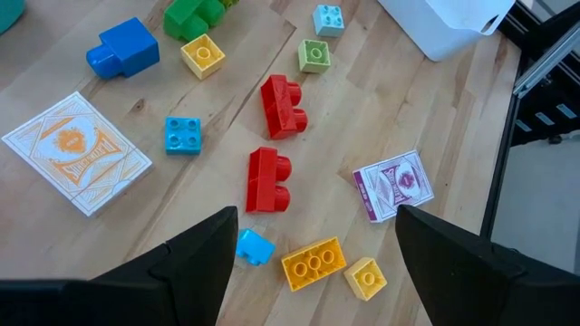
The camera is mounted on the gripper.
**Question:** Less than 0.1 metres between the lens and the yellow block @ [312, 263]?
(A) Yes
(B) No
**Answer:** B

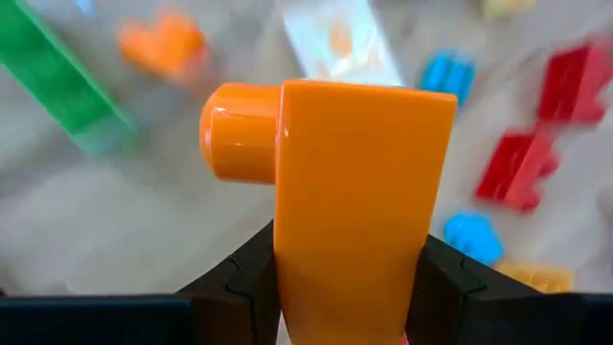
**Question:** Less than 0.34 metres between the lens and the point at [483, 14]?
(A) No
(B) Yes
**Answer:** B

